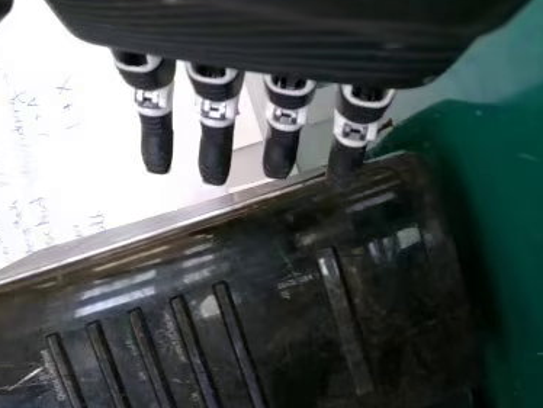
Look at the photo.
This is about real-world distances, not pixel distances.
Measured point to point, pixel (447, 309) and pixel (414, 235) are 0.036 meters apart.
Measured point to point, pixel (115, 305) and pixel (386, 357) are 0.119 meters apart.
Measured point to point, pixel (392, 247) and pixel (135, 368) are 0.122 meters apart.
